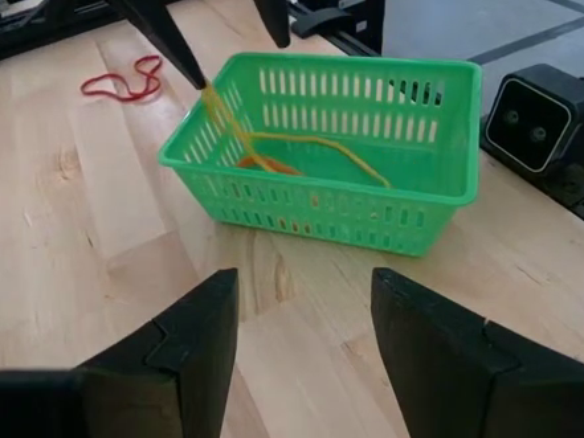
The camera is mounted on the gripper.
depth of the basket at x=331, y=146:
28.9 cm
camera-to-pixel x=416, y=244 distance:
21.7 cm
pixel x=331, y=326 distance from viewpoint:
20.9 cm
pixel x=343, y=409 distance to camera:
18.3 cm
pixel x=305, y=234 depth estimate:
24.2 cm
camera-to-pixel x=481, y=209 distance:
24.8 cm
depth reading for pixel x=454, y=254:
23.0 cm
